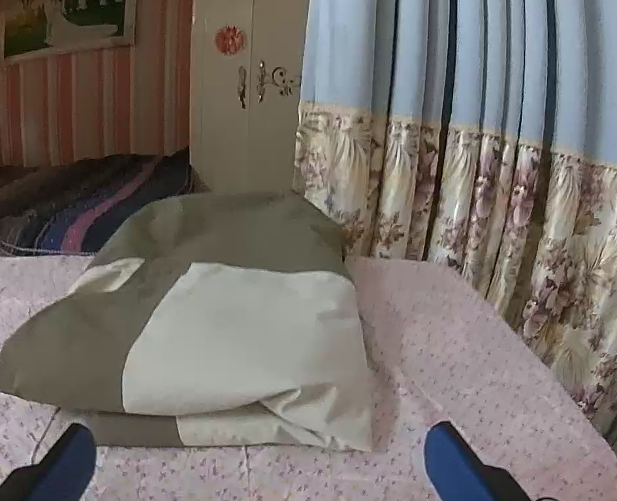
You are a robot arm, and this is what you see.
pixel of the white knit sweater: no white knit sweater in this image
the spot at (150, 59) z-depth: 2766 millimeters
folded garment pixel: (218, 328)
